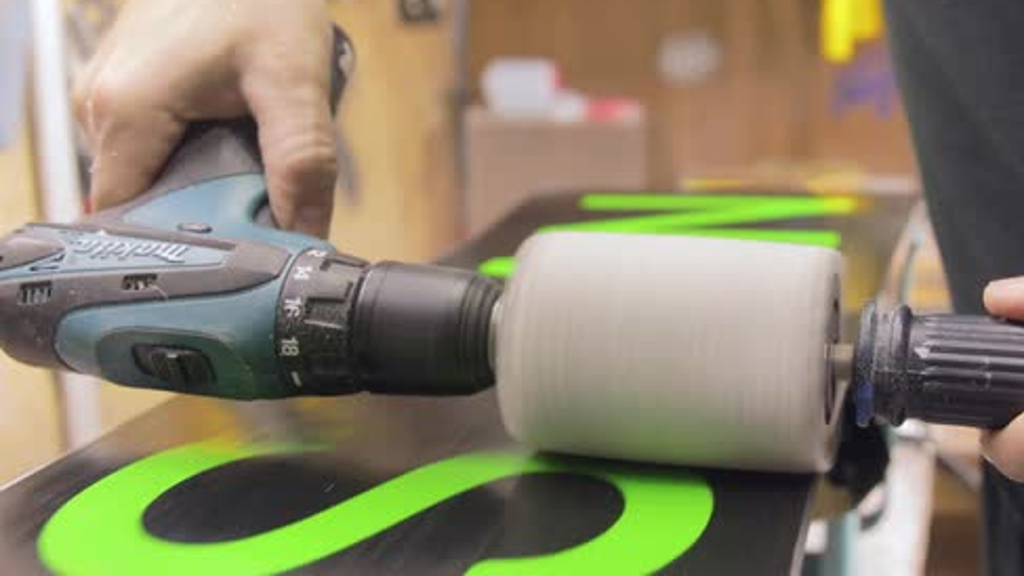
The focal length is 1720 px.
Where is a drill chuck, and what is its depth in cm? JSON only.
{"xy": [383, 326], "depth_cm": 59.4}
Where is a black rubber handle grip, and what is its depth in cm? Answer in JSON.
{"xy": [972, 364], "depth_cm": 53.2}
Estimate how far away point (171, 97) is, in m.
0.674
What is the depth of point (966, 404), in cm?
53.4
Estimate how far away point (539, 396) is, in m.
0.582
